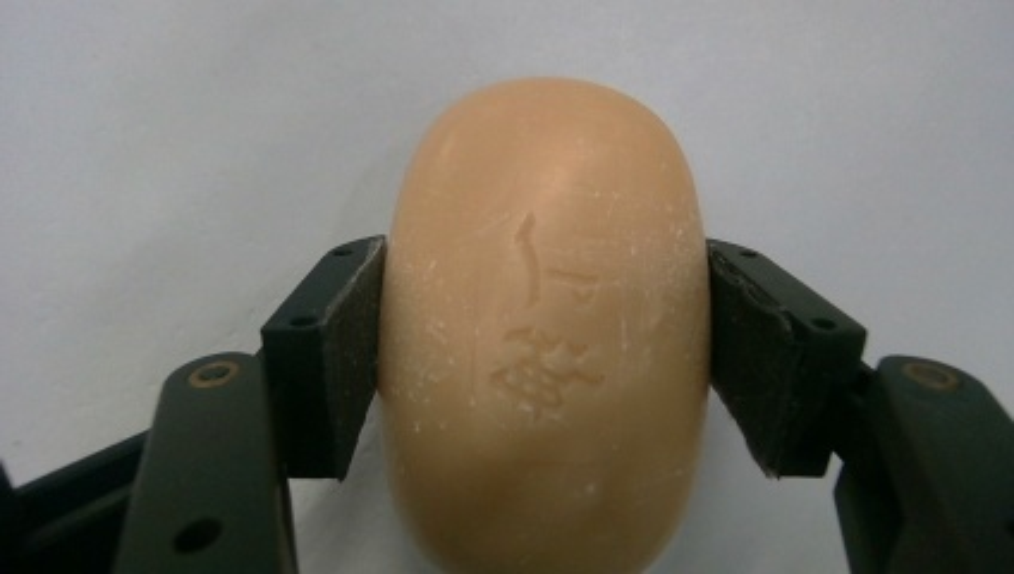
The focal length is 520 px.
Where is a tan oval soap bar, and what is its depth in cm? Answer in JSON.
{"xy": [544, 307], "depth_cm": 7.8}
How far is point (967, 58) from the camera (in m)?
0.125
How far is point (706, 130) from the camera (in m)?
0.121
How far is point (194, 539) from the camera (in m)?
0.049
